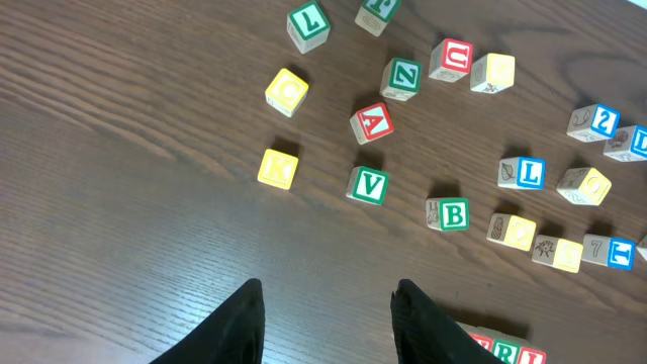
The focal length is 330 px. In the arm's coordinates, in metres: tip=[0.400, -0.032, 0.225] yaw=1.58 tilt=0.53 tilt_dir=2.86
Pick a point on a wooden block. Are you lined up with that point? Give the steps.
Wooden block: at (584, 186)
Going straight down, the gripper lands at: (286, 227)
Gap right in the picture: about 0.303 m
Gap up in the picture: about 0.043 m
Picture right, in the arm's axes = (cos(yaw), sin(yaw)) = (cos(1.58), sin(1.58)) = (-0.009, 1.000)
Picture up, in the arm's axes = (-sin(yaw), cos(yaw)) = (-1.000, -0.009)
Move = gap right * picture right + gap up * picture up = 0.303 * (-0.009, 1.000) + 0.043 * (-1.000, -0.009) = (-0.046, 0.303) m
Target = tip + move = (0.400, -0.032) + (-0.046, 0.303) = (0.354, 0.271) m
Distance to move = sqrt((-0.046)^2 + 0.303^2) = 0.306 m
Lined up (within 0.02 m)? 0.306 >= 0.02, so no
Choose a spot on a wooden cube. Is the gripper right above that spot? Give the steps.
Wooden cube: at (371, 122)
Going straight down, the gripper lands at: (286, 227)
Gap right in the picture: about 0.076 m
Gap up in the picture: about 0.099 m
Picture right, in the arm's axes = (cos(yaw), sin(yaw)) = (cos(1.58), sin(1.58)) = (-0.009, 1.000)
Picture up, in the arm's axes = (-sin(yaw), cos(yaw)) = (-1.000, -0.009)
Move = gap right * picture right + gap up * picture up = 0.076 * (-0.009, 1.000) + 0.099 * (-1.000, -0.009) = (-0.100, 0.075) m
Target = tip + move = (0.400, -0.032) + (-0.100, 0.075) = (0.300, 0.043) m
Distance to move = sqrt((-0.100)^2 + 0.075^2) = 0.125 m
Lined up (within 0.02 m)? 0.125 >= 0.02, so no
